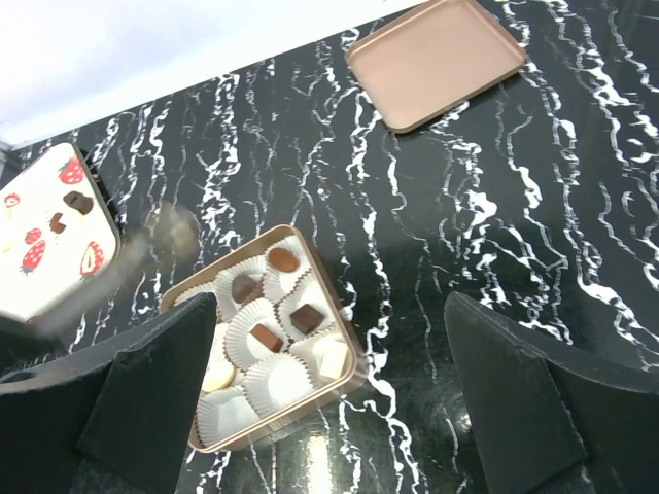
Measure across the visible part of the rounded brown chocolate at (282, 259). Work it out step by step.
Physical span ≈ 3.7 cm
Edges: (269, 253), (298, 267)
Span in the image = √((298 - 269)² + (267 - 253)²) = 32 px
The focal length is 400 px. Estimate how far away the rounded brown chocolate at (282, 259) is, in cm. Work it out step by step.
Depth = focal length × physical span / span in the image = 400 × 3.7 / 32 = 46.2 cm
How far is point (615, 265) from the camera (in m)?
0.373
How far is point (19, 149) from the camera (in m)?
0.799
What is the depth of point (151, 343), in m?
0.098
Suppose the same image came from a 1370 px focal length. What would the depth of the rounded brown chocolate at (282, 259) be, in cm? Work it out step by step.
Depth = focal length × physical span / span in the image = 1370 × 3.7 / 32 = 158.4 cm
